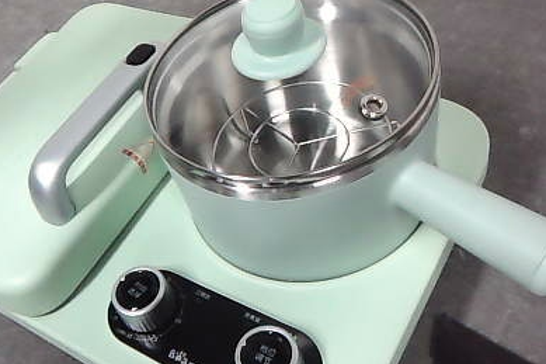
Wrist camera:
Say whether the lid at pixel [298, 82] is less than 5in from the pincer tips.
Answer: no
